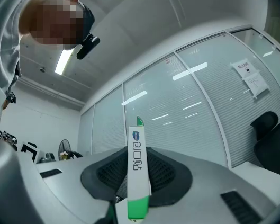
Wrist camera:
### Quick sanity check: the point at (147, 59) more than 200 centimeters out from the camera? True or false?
False.

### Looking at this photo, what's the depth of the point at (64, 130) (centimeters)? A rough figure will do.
It's 221 centimeters away.

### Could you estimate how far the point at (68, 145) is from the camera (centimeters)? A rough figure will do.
Approximately 189 centimeters.

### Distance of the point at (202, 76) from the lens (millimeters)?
About 797 millimeters from the camera.

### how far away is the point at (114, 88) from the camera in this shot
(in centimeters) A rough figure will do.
Approximately 177 centimeters.

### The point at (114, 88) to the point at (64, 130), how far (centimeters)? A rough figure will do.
Roughly 256 centimeters in a straight line.

